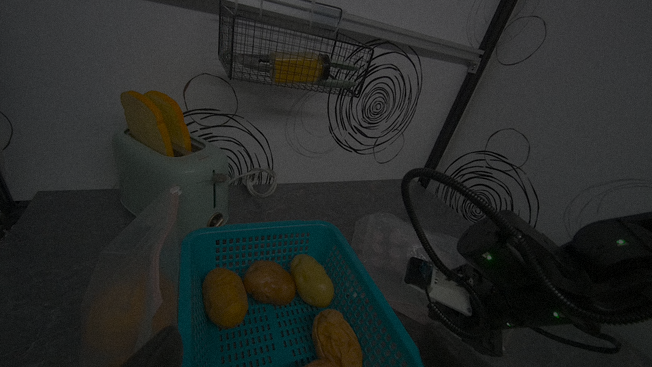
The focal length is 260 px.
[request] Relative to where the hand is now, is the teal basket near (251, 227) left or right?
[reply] left
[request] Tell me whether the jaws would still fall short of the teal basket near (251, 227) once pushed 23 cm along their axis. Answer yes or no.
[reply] yes
